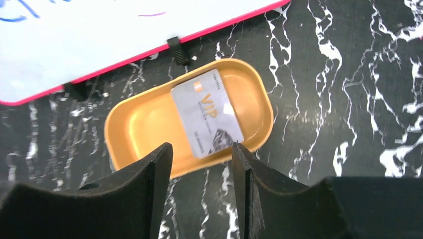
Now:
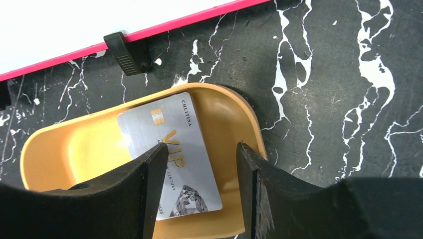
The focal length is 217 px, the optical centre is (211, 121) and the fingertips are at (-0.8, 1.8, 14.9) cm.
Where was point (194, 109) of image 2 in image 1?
[221, 79]
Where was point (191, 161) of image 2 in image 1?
[221, 113]
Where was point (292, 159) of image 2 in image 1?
[287, 110]
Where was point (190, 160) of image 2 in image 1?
[220, 112]
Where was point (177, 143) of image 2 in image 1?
[211, 102]
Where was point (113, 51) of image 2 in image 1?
[172, 48]
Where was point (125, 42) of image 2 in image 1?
[179, 42]
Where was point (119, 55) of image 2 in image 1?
[175, 51]
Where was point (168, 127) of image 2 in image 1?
[205, 92]
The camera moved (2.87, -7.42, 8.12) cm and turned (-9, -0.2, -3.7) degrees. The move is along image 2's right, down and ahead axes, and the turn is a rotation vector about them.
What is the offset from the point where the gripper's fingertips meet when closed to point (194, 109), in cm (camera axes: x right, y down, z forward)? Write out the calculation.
In image 1: (221, 79)
Lens distortion: small
Without the rotation = (221, 79) rotated by (9, 0.2, 3.7) degrees = (226, 43)
Shift in y = 43 − 109 = -66 px
Pixels from centre = 43 − 121 = -78 px
Depth = (focal length × move down − pixels from centre × move ahead) / shift = (217 × (-7.42) − (-78) × 8.12) / (-66) = (-1610.14 − (-633.36)) / (-66) = -976.78 / (-66) = 14.8 cm
Right of the camera = (x − centre x) × depth / focal length = (194 − 211) × 14.8 / 217 = -1.2 cm
Down from the camera = (y − centre y) × depth / focal length = (109 − 121) × 14.8 / 217 = -0.8 cm
Offset = (right, down, depth) − fingertips = (-1.2, -0.8, 14.8) − (-0.8, 1.8, 14.9) = (-0.4, -2.6, -0.1) cm
Would the fingertips close on that exact spot? no
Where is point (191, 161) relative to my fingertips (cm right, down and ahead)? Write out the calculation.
In image 1: (221, 113)
Lens distortion: small
Without the rotation = (221, 113) rotated by (9, 0.2, 3.7) degrees = (224, 79)
Shift in y = 79 − 161 = -82 px
Pixels from centre = 79 − 121 = -42 px
Depth = (focal length × move down − pixels from centre × move ahead) / shift = (217 × (-7.42) − (-42) × 8.12) / (-82) = (-1610.14 − (-341.04)) / (-82) = -1269.1 / (-82) = 15.5 cm
Right of the camera = (x − centre x) × depth / focal length = (191 − 211) × 15.5 / 217 = -1.4 cm
Down from the camera = (y − centre y) × depth / focal length = (161 − 121) × 15.5 / 217 = 2.9 cm
Offset = (right, down, depth) − fingertips = (-1.4, 2.9, 15.5) − (-0.8, 1.8, 14.9) = (-0.6, 1.1, 0.6) cm
Would the fingertips close on that exact spot? maybe
